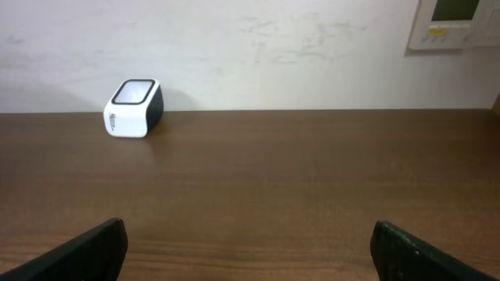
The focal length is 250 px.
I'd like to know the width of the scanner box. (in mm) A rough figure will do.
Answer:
117
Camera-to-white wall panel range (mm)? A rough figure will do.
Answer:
532
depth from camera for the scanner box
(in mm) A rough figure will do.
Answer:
497
